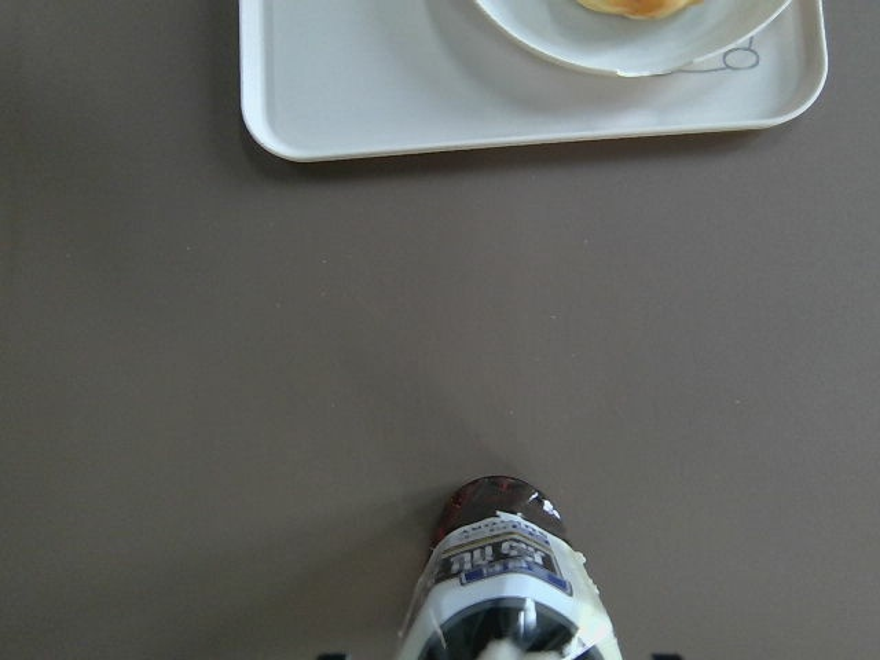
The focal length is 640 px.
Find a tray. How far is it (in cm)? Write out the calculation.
Pixel: (349, 79)
Edge pixels: (241, 80), (824, 80)
Apparent size = 824 - 241 = 583 px
Actual size ~ 30.8 cm
Distance = focal length * actual size / apparent size = 640 * 30.8 / 583 = 33.8 cm
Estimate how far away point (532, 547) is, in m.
0.222
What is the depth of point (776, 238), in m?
0.329
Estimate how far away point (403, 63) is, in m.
0.351
